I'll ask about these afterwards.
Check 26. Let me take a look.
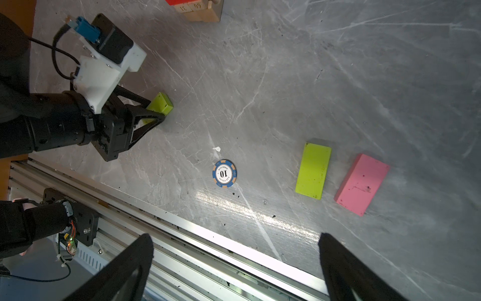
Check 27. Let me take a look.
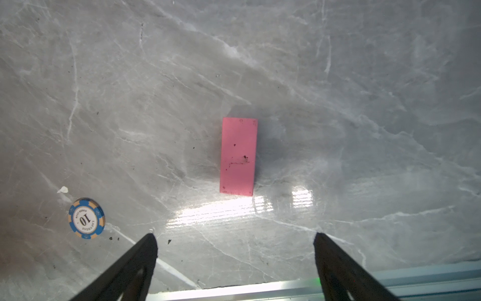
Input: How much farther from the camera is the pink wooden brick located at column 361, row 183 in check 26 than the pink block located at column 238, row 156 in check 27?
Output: 4.9 cm.
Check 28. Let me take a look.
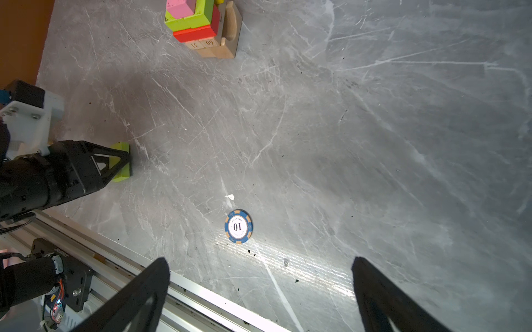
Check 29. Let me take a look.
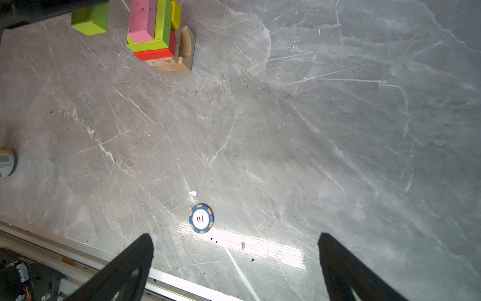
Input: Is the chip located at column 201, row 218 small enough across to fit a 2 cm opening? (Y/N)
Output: N.
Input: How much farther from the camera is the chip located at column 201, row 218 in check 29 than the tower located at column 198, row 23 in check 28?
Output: 3.4 cm.
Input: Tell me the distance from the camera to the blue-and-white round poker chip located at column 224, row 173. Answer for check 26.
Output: 25.9 cm.
